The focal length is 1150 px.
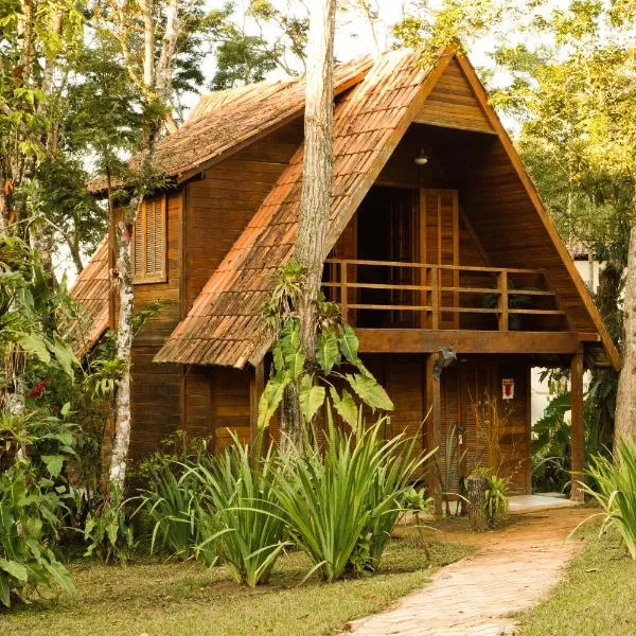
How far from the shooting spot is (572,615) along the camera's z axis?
7250mm

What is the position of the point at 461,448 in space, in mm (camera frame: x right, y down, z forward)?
(2028, 1849, 16297)

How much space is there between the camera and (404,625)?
733cm

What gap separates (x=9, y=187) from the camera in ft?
31.6

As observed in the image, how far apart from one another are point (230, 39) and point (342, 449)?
74.3 feet

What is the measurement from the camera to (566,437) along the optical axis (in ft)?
59.1

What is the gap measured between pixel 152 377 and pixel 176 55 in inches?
667

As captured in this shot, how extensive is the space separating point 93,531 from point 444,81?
659 centimetres

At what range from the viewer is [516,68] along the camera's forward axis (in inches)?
1067

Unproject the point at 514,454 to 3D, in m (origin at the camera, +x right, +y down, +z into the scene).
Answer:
(2.87, 1.99, 16.83)

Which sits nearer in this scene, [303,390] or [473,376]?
[303,390]

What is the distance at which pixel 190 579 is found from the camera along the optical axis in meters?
9.89

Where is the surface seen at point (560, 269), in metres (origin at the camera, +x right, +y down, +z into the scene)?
(3.15, -0.63, 15.02)

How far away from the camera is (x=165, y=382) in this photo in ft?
46.5

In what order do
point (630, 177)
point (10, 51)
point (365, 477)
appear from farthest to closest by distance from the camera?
point (630, 177), point (10, 51), point (365, 477)

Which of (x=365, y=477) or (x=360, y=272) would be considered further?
(x=360, y=272)

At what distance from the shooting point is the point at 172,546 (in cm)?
1186

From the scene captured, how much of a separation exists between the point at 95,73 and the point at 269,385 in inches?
143

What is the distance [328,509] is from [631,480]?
7.97ft

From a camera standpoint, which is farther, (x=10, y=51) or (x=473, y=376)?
(x=473, y=376)

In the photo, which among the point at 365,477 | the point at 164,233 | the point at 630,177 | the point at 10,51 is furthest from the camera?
the point at 630,177

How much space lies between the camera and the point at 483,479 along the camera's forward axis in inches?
502

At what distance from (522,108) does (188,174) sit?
24.5 feet
